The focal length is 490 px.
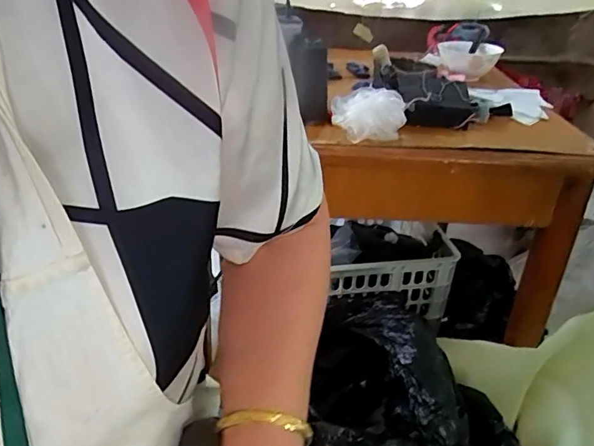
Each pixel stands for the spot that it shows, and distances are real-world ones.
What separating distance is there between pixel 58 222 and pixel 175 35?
0.286ft

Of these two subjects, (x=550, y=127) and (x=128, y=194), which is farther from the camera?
(x=550, y=127)

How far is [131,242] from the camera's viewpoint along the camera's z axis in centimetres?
20.2

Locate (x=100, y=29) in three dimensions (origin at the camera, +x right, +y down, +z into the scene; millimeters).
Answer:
(-72, -71, 183)

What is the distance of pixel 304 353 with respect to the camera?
325mm

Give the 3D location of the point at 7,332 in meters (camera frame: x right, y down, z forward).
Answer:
(-0.099, 0.037, 0.170)

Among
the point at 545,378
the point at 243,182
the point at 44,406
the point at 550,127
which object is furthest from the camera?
the point at 545,378

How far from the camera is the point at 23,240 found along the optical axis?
165 millimetres

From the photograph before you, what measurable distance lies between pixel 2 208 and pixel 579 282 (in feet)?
4.525

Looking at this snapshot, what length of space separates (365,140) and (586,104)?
94.4cm

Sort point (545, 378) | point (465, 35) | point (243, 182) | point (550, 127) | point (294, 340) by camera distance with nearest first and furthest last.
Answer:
point (243, 182) → point (294, 340) → point (550, 127) → point (545, 378) → point (465, 35)

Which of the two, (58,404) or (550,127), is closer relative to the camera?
(58,404)

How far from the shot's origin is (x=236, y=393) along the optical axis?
30.9 centimetres

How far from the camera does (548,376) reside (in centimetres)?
98.8

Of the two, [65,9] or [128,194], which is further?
[128,194]

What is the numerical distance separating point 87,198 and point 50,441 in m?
0.096

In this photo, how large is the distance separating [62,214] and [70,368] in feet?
0.201

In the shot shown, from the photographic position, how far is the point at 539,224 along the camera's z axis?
2.307 feet

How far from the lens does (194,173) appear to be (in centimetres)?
22.0

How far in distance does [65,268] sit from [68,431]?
0.072 m

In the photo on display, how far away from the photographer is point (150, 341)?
21.0 centimetres

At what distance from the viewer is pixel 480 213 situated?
718 mm

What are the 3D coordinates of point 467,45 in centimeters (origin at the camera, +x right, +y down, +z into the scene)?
(34.8, -36.1, 100.0)
